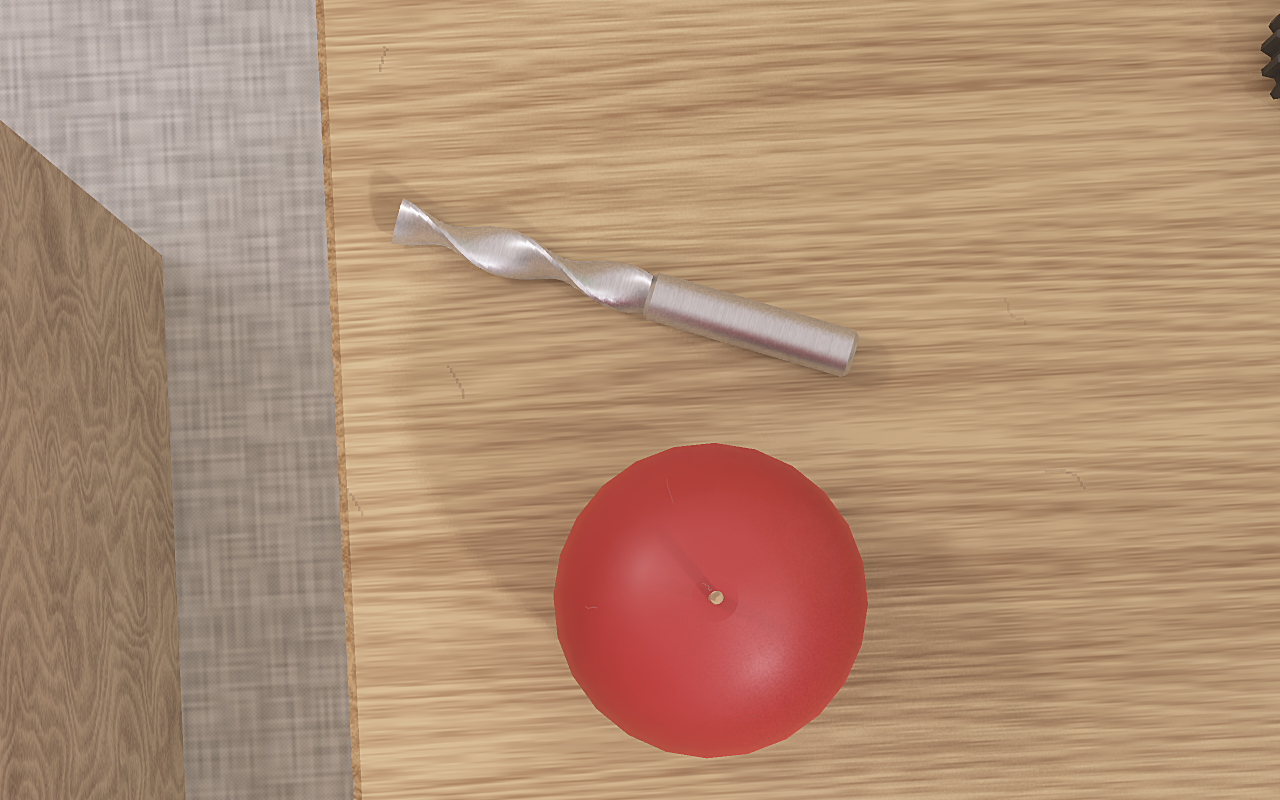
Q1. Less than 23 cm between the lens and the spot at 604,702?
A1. no

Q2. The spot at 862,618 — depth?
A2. 57.1 cm

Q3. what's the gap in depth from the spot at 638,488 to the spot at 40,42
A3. 100.0 cm

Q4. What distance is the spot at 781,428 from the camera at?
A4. 61.1 cm

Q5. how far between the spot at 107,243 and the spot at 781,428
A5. 82.7 cm

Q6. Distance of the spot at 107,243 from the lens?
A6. 138.2 cm

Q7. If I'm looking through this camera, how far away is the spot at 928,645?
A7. 60.8 cm

